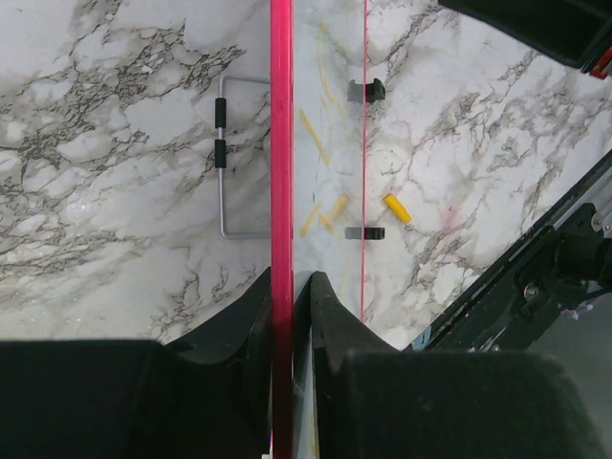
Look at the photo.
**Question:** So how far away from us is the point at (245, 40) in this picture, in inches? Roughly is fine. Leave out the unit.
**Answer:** 14

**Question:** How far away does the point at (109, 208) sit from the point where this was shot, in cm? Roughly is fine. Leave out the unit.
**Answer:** 31

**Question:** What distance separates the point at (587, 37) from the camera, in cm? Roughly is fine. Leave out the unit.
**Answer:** 17

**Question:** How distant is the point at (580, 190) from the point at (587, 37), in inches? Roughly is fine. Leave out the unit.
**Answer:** 20

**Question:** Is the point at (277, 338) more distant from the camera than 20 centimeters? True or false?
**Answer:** false

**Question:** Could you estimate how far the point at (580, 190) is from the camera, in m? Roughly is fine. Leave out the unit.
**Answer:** 0.58

